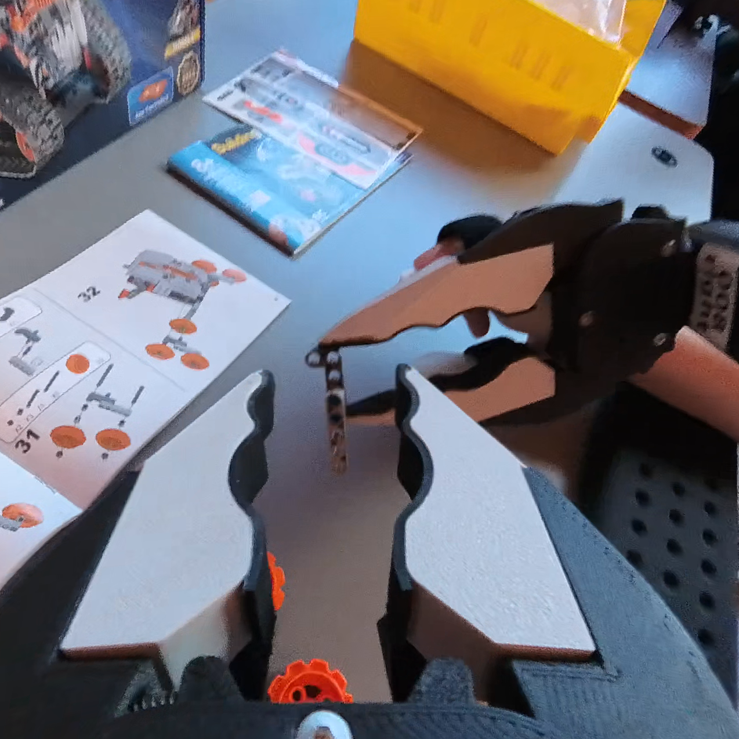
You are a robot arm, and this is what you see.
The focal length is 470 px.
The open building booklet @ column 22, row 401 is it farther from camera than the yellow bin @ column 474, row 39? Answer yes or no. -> No.
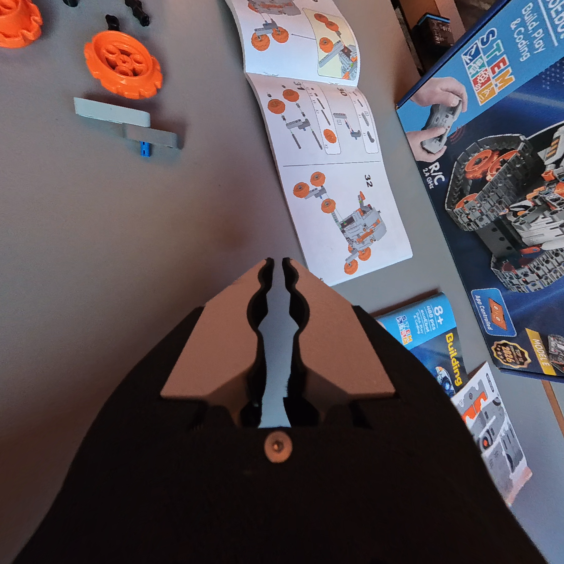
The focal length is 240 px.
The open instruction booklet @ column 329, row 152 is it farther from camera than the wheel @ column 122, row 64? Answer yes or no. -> Yes.
